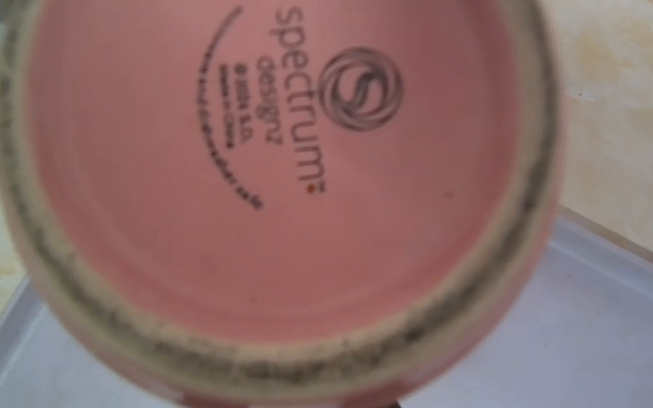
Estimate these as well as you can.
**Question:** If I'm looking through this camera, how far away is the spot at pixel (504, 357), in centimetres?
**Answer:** 14.9 centimetres

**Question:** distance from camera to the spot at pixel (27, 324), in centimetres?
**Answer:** 13.2 centimetres

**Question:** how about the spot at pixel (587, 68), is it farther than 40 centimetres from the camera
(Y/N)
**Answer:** N

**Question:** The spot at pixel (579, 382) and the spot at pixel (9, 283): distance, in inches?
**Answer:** 10.2 inches

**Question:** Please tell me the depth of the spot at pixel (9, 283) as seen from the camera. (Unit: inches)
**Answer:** 5.4 inches

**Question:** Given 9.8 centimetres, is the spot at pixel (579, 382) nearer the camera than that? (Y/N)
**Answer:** N

